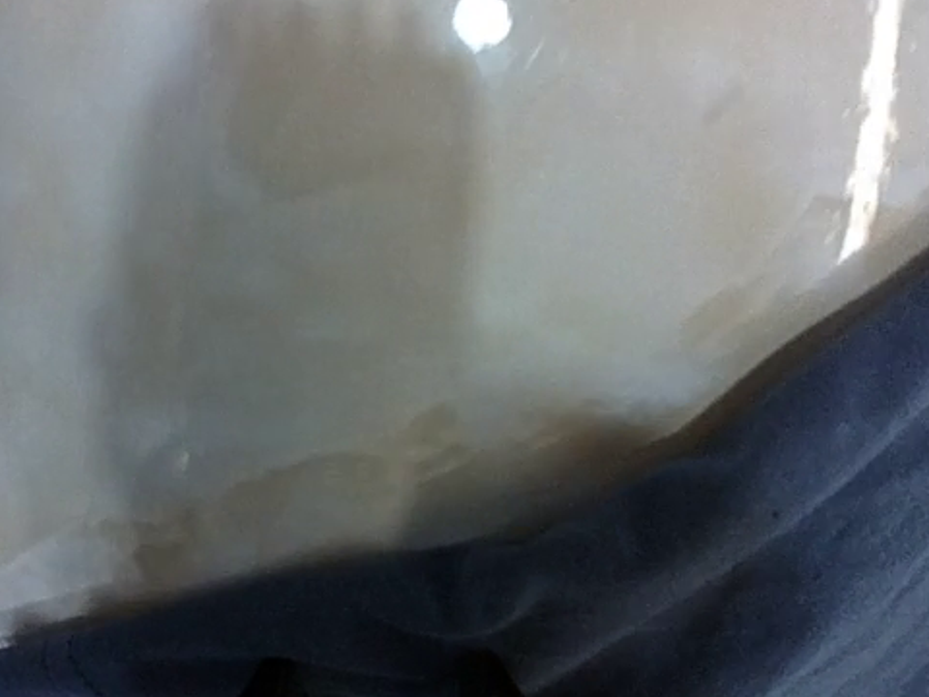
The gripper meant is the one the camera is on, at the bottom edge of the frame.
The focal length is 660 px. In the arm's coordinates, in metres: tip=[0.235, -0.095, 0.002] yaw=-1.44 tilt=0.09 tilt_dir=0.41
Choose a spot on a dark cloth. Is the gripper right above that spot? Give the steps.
Dark cloth: at (755, 636)
Where the gripper would land: (382, 652)
Offset right in the picture ~ 0.067 m
Offset up in the picture ~ 0.000 m
Picture right, in the arm's axes = (cos(yaw), sin(yaw)) = (cos(-1.44), sin(-1.44)) = (0.130, -0.991)
Picture up, in the arm's axes = (-sin(yaw), cos(yaw)) = (0.991, 0.130)
Move = offset right * picture right + offset up * picture up = 0.067 * (0.130, -0.991) + 0.000 * (0.991, 0.130) = (0.009, -0.066) m
Target = tip + move = (0.235, -0.095) + (0.009, -0.066) = (0.244, -0.161) m
Length of the move = sqrt(0.009**2 + (-0.066)**2) = 0.067 m
Lined up (within 0.02 m)? 0.067 >= 0.02, so no
